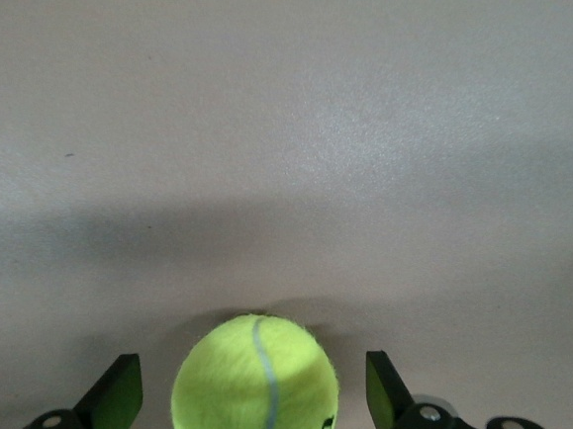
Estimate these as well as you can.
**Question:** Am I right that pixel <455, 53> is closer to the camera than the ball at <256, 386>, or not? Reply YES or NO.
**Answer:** NO

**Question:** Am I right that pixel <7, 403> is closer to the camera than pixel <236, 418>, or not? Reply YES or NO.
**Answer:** NO

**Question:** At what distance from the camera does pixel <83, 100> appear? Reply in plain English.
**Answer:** Pixel <83, 100> lies at roughly 6.9 inches from the camera.

